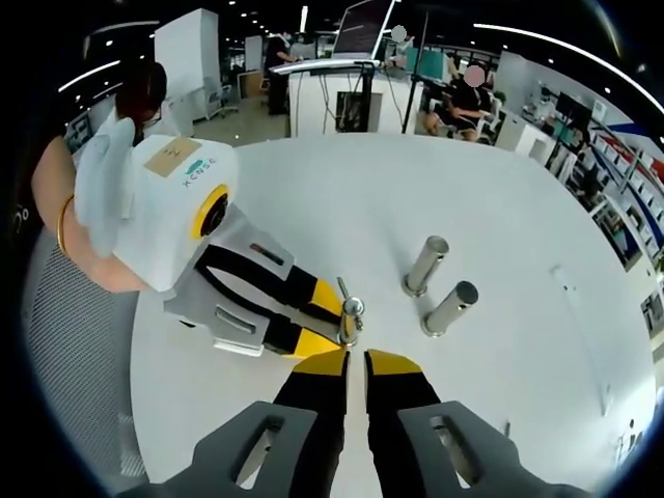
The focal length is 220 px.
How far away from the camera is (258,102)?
316.9 cm

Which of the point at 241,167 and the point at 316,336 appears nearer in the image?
the point at 316,336

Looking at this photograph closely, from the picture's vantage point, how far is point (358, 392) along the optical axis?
145 millimetres

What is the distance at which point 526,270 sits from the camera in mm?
230

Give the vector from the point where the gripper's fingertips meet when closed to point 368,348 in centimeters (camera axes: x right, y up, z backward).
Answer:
(1.5, -1.7, -4.4)

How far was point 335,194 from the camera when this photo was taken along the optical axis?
0.29m

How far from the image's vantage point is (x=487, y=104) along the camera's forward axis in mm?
1508

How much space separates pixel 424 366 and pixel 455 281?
0.10m

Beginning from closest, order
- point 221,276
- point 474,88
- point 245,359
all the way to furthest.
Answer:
point 245,359
point 221,276
point 474,88

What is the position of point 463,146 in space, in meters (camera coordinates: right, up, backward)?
(0.319, 0.288, -0.484)

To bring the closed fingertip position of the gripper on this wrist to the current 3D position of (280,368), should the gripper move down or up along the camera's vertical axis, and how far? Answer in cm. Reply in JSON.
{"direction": "down", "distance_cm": 3.1}

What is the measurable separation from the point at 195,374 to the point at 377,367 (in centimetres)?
16.1

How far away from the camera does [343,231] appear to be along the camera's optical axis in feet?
0.82

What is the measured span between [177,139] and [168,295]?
75 millimetres

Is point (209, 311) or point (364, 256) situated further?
point (364, 256)

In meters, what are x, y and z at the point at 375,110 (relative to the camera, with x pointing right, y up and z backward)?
(0.266, 1.286, -1.674)

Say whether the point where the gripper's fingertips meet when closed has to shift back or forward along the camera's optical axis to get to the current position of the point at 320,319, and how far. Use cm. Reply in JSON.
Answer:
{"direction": "forward", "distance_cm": 5.0}

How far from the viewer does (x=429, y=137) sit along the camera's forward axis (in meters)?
0.49

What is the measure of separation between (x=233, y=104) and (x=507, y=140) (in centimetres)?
460.8

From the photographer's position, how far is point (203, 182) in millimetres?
65

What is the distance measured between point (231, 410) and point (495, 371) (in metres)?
0.23

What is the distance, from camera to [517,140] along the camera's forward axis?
2.01 metres

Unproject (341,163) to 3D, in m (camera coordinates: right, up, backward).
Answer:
(-0.006, 0.152, -0.352)

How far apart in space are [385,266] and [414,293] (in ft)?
0.14

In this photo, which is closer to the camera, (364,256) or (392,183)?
(364,256)

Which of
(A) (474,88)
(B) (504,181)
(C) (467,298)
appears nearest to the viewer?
(C) (467,298)

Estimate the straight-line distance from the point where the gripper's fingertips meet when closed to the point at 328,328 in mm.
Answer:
54
